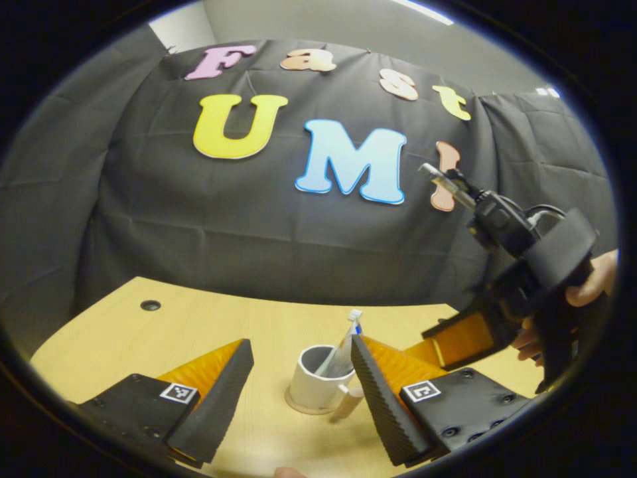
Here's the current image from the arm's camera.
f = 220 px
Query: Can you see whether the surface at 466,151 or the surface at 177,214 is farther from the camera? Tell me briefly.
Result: Looks like the surface at 466,151.
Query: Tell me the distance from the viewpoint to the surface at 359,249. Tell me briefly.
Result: About 31.7 inches from the camera.
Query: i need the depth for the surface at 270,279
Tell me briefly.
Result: Looks like 29.7 inches.
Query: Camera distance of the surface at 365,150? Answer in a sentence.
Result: I'd say 29.7 inches.
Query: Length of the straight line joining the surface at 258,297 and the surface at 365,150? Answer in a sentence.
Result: I'd say 30.3 inches.
